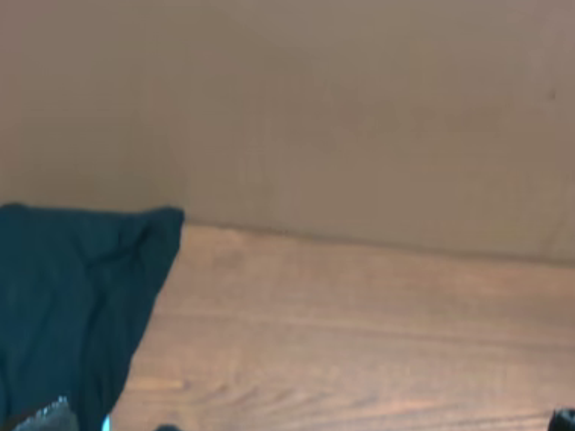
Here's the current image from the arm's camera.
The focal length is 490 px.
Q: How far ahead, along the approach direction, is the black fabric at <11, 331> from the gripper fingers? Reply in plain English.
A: Along the tool axis, the black fabric at <11, 331> sits beyond the tool tip by 292mm.
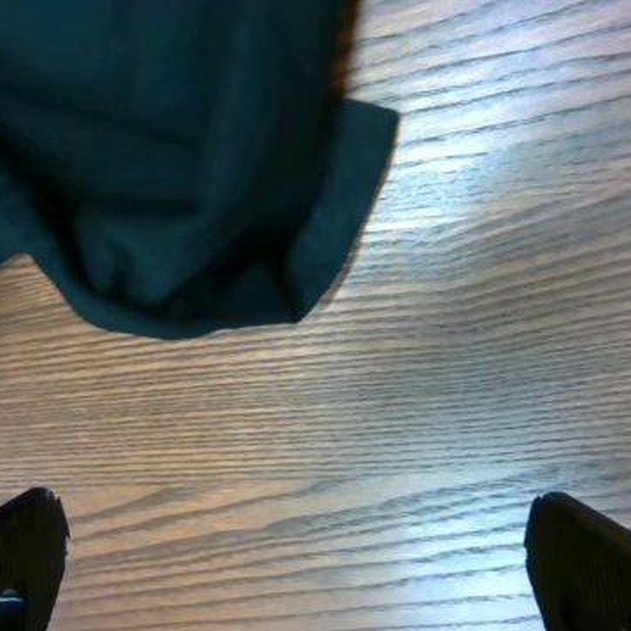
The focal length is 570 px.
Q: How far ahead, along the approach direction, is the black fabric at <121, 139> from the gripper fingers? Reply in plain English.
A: Along the tool axis, the black fabric at <121, 139> sits beyond the tool tip by 164mm.
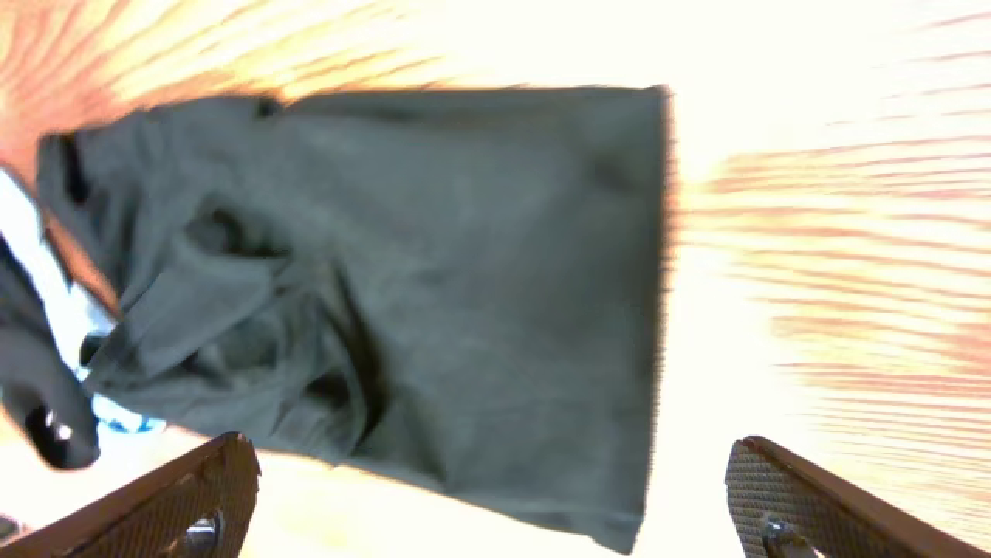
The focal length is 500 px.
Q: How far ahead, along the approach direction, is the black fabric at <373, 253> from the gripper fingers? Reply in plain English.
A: Along the tool axis, the black fabric at <373, 253> sits beyond the tool tip by 179mm.
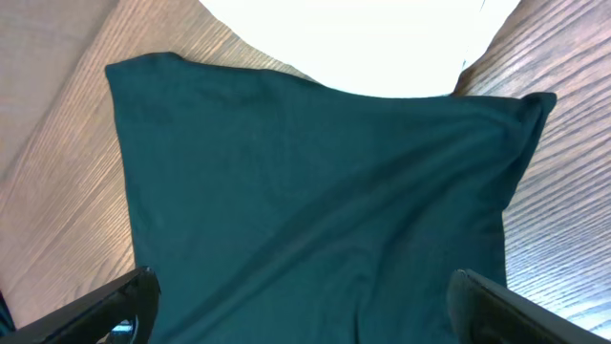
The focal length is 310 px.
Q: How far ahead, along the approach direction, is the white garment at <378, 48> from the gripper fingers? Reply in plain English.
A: Along the tool axis, the white garment at <378, 48> sits beyond the tool tip by 153mm.
